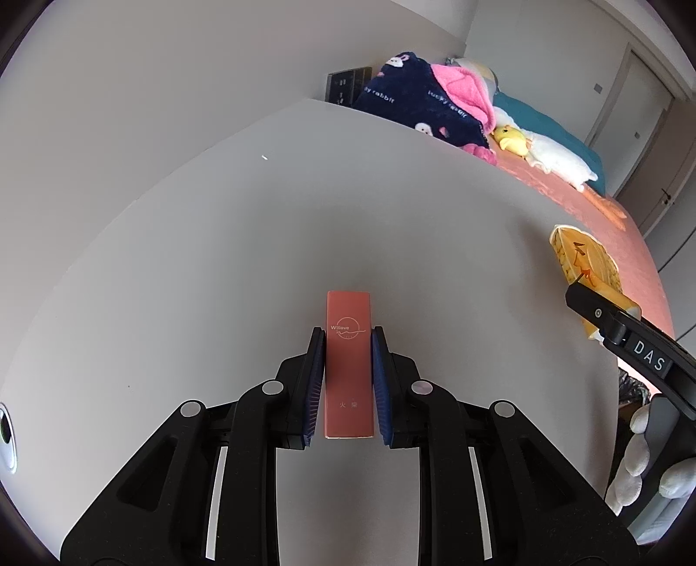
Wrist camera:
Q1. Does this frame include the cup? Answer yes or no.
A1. no

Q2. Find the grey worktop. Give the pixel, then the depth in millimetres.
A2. (x=261, y=261), 167 millimetres

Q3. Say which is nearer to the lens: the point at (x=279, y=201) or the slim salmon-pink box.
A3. the slim salmon-pink box

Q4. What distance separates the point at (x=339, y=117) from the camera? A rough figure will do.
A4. 315 millimetres

